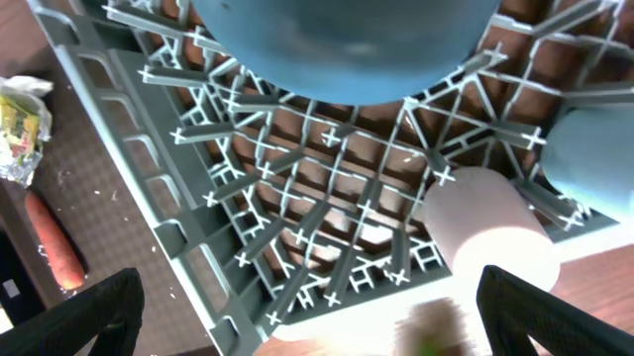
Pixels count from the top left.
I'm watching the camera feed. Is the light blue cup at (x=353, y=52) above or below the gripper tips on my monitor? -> above
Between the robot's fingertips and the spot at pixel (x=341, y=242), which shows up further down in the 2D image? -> the robot's fingertips
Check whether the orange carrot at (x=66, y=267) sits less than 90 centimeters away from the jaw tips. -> yes
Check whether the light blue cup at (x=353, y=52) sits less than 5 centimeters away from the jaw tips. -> no
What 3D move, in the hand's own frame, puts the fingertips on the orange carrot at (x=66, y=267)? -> left 31.4 centimeters, down 20.1 centimeters and forward 24.4 centimeters
